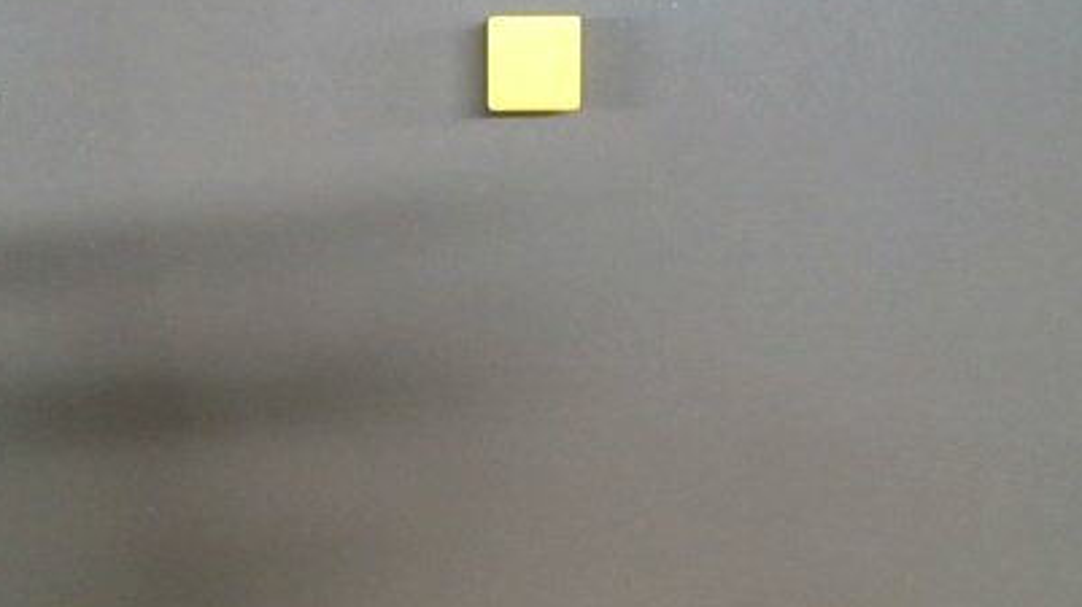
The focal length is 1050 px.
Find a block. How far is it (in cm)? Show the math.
Pixel: (530, 47)
Opposite edges: (487, 64), (581, 64)
Apparent size = 581 - 487 = 94 px
True size ≈ 5.0 cm
Distance = focal length × true size / apparent size = 1050 × 5.0 / 94 = 55.9 cm
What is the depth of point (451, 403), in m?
0.65
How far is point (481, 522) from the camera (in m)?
0.67
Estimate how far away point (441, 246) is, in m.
0.63
